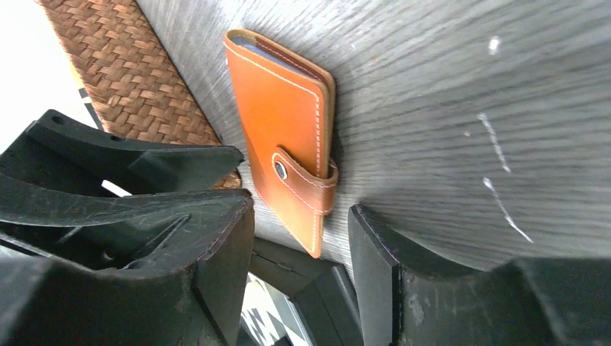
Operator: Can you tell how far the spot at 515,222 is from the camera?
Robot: 9 cm.
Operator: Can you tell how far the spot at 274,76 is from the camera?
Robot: 13 cm.
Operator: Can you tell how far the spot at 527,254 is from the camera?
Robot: 9 cm.
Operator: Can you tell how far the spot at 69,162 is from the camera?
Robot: 19 cm.
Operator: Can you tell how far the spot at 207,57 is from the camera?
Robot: 22 cm.
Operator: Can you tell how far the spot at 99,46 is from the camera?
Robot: 28 cm.
